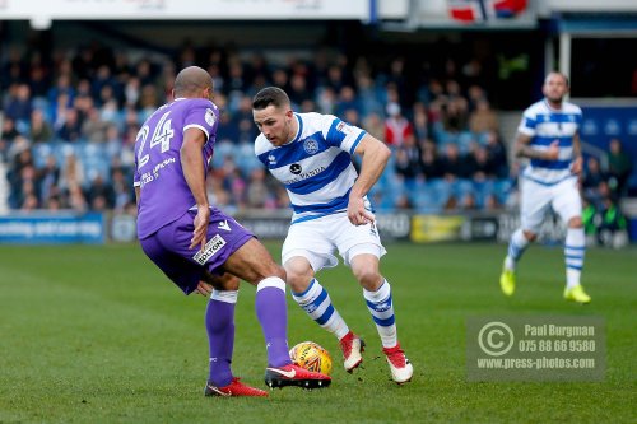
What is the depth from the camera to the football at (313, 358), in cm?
1790.6
